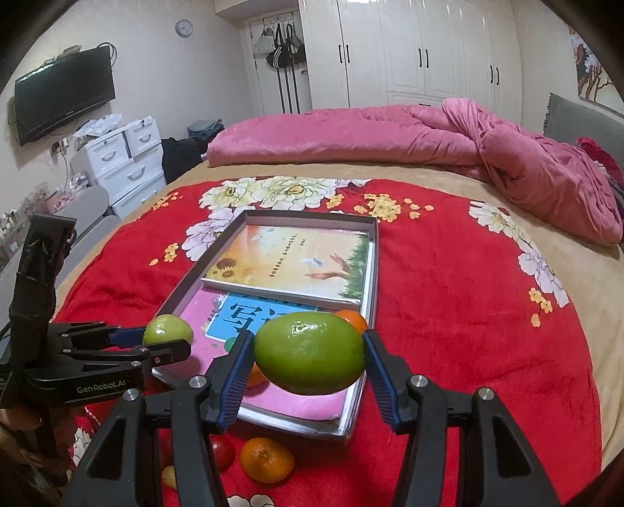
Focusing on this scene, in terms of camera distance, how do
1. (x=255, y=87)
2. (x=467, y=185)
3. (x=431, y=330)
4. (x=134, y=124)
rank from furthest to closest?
1. (x=255, y=87)
2. (x=134, y=124)
3. (x=467, y=185)
4. (x=431, y=330)

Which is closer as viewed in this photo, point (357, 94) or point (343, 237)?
point (343, 237)

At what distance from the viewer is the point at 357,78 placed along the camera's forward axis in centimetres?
181.6

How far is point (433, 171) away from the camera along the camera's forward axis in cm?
57.7

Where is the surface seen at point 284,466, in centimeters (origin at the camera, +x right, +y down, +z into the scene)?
(-1.9, 14.2, 13.3)

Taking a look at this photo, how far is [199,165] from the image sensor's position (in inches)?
33.68

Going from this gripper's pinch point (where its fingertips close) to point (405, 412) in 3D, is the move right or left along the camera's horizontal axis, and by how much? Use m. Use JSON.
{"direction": "right", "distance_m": 0.030}

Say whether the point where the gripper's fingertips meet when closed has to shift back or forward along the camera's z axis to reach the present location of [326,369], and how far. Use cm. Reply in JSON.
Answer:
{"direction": "back", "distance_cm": 3.3}

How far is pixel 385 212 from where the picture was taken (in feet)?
1.275

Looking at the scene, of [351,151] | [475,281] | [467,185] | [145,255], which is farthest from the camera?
[351,151]

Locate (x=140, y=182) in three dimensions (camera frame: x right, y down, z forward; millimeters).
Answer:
(-1058, -567, 1145)

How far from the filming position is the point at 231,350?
0.097 meters

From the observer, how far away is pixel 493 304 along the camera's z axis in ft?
0.736

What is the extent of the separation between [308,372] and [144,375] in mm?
106

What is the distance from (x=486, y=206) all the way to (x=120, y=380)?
0.582 meters

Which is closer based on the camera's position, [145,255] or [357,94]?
[145,255]

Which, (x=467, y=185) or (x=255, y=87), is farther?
(x=255, y=87)

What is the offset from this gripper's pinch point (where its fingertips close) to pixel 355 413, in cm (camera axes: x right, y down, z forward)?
(3.2, 6.5, 1.9)

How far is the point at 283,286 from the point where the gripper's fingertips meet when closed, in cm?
15.3

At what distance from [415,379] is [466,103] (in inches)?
37.73

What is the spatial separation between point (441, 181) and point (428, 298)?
0.428 metres

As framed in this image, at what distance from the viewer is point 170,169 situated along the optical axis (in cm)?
132.3

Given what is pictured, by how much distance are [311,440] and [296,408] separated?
0.107 ft

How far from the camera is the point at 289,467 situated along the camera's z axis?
136 millimetres

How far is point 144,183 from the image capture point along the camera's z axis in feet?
3.829

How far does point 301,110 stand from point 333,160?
2806 millimetres

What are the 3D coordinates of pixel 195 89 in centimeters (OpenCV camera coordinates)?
(-117.0, -188.6, 170.3)
